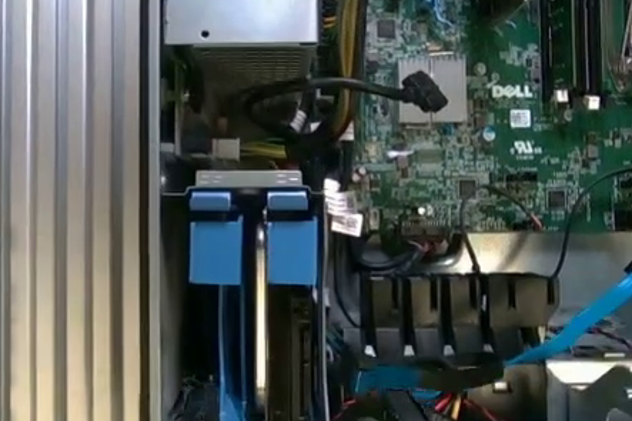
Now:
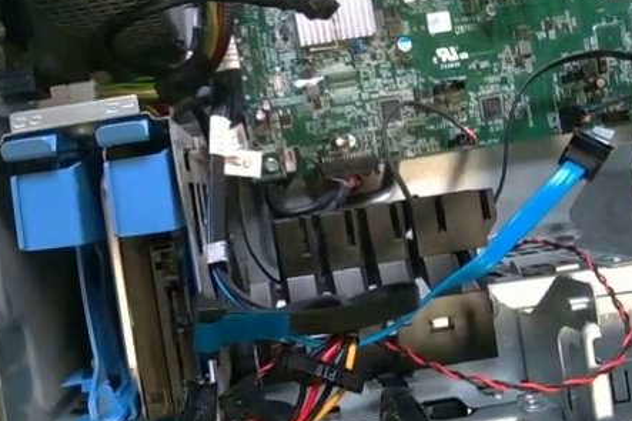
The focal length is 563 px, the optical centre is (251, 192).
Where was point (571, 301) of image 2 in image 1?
[628, 390]
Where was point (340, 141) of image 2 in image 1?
[421, 210]
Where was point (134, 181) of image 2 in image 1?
[288, 241]
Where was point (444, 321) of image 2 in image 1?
[503, 385]
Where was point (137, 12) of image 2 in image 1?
[283, 87]
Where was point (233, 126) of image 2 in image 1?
[343, 190]
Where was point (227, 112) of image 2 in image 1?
[338, 176]
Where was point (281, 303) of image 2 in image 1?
[369, 348]
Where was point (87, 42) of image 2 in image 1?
[226, 98]
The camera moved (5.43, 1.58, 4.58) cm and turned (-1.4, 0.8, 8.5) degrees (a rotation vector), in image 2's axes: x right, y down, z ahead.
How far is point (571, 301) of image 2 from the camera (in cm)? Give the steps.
In image 1: (628, 390)
Lens distortion: small
Without the rotation = (628, 390) rotated by (1.4, -0.8, -8.5) degrees = (638, 317)
Parallax in x = 638 − 571 = 67 px
Pixels from centre = 638 − 251 = 387 px
Depth = (focal length × move right − pixels from centre × move ahead) / parallax = (563 × 5.43 − 387 × 4.58) / 67 = (3057.09 − 1772.46) / 67 = 1284.63 / 67 = 19.2 cm
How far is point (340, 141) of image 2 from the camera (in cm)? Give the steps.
In image 1: (421, 210)
Lens distortion: small
Without the rotation = (421, 210) rotated by (1.4, -0.8, -8.5) degrees = (412, 172)
Parallax in x = 412 − 340 = 72 px
Pixels from centre = 412 − 251 = 161 px
Depth = (focal length × move right − pixels from centre × move ahead) / parallax = (563 × 5.43 − 161 × 4.58) / 72 = (3057.09 − 737.38) / 72 = 2319.71 / 72 = 32.2 cm
